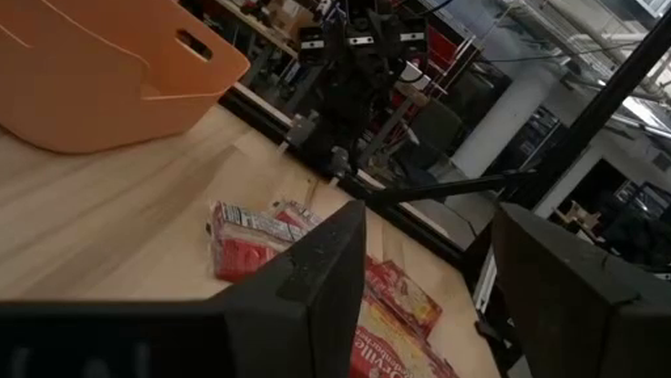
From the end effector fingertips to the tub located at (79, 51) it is 36.3 cm.
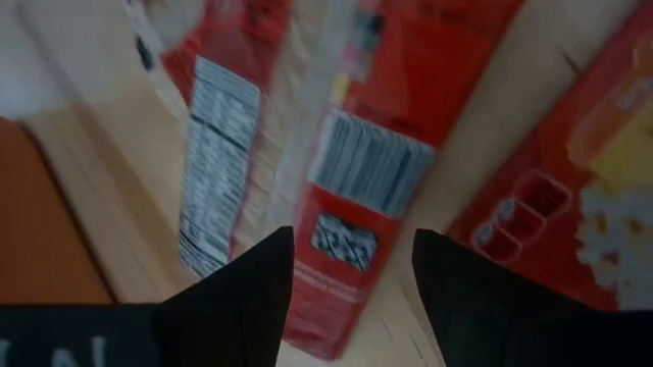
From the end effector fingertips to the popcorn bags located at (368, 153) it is 3.0 cm.
